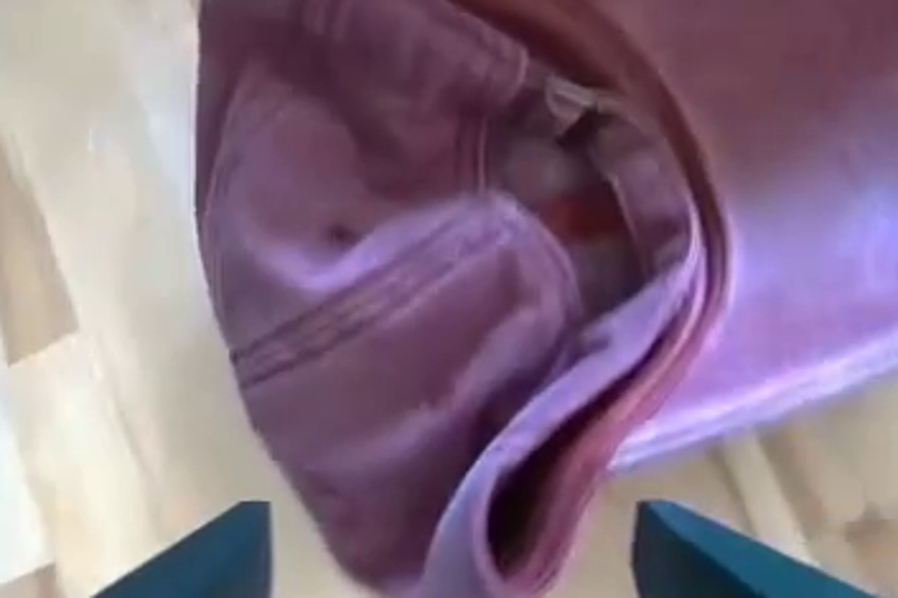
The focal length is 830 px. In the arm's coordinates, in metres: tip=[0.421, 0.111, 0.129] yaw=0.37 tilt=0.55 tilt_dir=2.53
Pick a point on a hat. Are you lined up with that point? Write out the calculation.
Hat: at (581, 212)
Where the gripper would land: (574, 500)
Gap right in the image ≈ 0.008 m
Gap up in the image ≈ 0.068 m
Image right, in the arm's axes = (cos(yaw), sin(yaw)) = (cos(0.37), sin(0.37)) = (0.932, 0.362)
Image up, in the arm's axes = (-sin(yaw), cos(yaw)) = (-0.362, 0.932)
Move = gap right · image right + gap up · image up = 0.008 · (0.932, 0.362) + 0.068 · (-0.362, 0.932) = (-0.017, 0.066) m
Target = tip + move = (0.421, 0.111) + (-0.017, 0.066) = (0.404, 0.177) m
Length of the move = √((-0.017)² + 0.066²) = 0.068 m
Lined up (within 0.02 m)? 0.068 ≥ 0.02, so no
